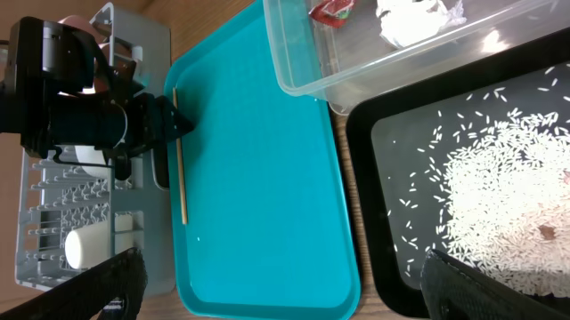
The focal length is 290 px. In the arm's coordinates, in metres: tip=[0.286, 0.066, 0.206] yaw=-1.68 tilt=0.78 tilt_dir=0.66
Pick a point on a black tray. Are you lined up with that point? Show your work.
Black tray: pixel (545, 52)
Spot straight below the gripper: (413, 216)
Error right in the image ≈ 0.096 m
Error up in the image ≈ 0.121 m
Image right, in the arm's axes = (cos(yaw), sin(yaw)) = (cos(-1.68), sin(-1.68)) = (-0.109, -0.994)
Image up, in the arm's axes = (-sin(yaw), cos(yaw)) = (0.994, -0.109)
Move = error right · image right + error up · image up = 0.096 · (-0.109, -0.994) + 0.121 · (0.994, -0.109) = (0.110, -0.109) m
New position = tip + move = (0.286, 0.066) + (0.110, -0.109) = (0.396, -0.043) m
Distance to move = √(0.110² + (-0.109)²) = 0.155 m
Lined up (within 0.02 m)? 0.155 ≥ 0.02, so no
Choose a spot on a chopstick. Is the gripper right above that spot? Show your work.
Chopstick: pixel (184, 213)
Spot straight below the gripper: (413, 216)
Error right in the image ≈ -0.343 m
Error up in the image ≈ -0.017 m
Image right, in the arm's axes = (cos(yaw), sin(yaw)) = (cos(-1.68), sin(-1.68)) = (-0.109, -0.994)
Image up, in the arm's axes = (-sin(yaw), cos(yaw)) = (0.994, -0.109)
Move = error right · image right + error up · image up = -0.343 · (-0.109, -0.994) + (-0.017) · (0.994, -0.109) = (0.020, 0.343) m
New position = tip + move = (0.286, 0.066) + (0.020, 0.343) = (0.306, 0.409) m
Distance to move = √(0.020² + 0.343²) = 0.344 m
Lined up (within 0.02 m)? 0.344 ≥ 0.02, so no
